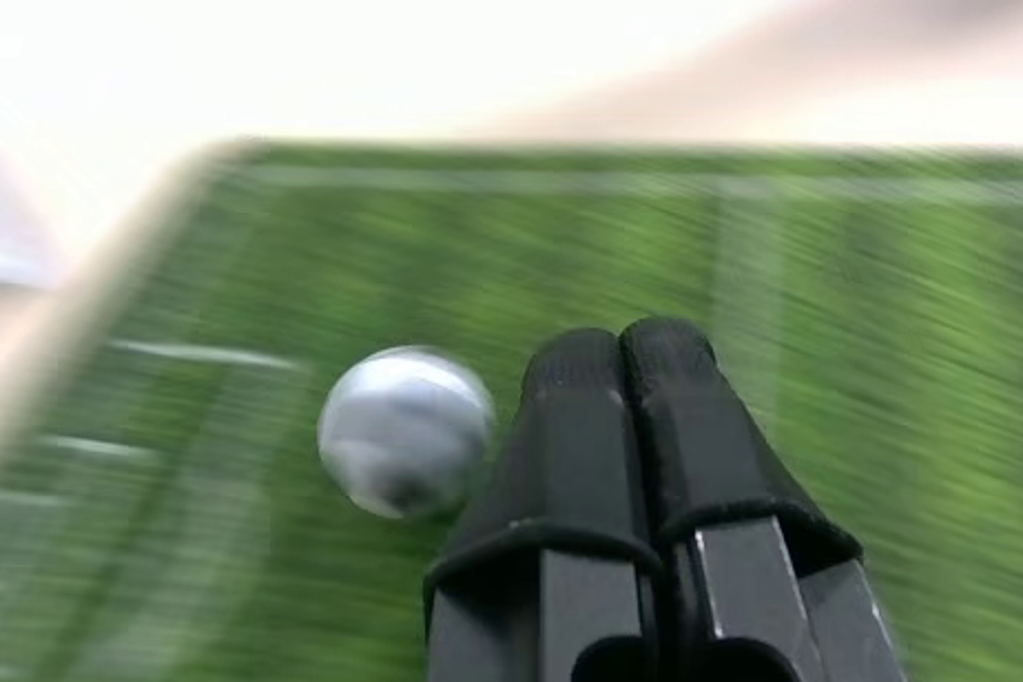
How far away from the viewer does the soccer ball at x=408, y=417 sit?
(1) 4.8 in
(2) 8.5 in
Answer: 1
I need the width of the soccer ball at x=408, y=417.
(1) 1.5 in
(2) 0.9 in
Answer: 2
